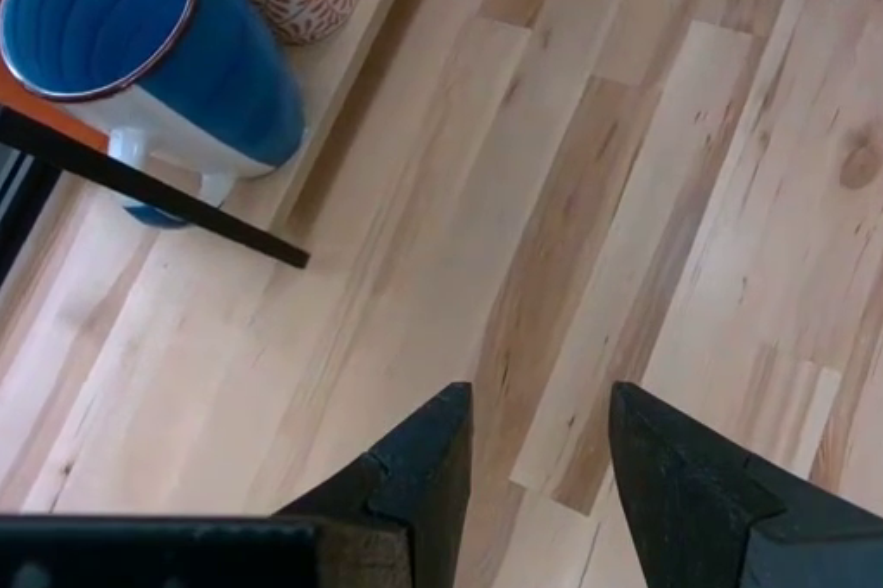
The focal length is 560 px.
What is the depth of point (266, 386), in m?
0.32
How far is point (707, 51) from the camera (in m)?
0.32
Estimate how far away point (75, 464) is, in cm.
33.7
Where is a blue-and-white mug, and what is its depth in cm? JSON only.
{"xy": [161, 64], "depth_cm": 19.8}
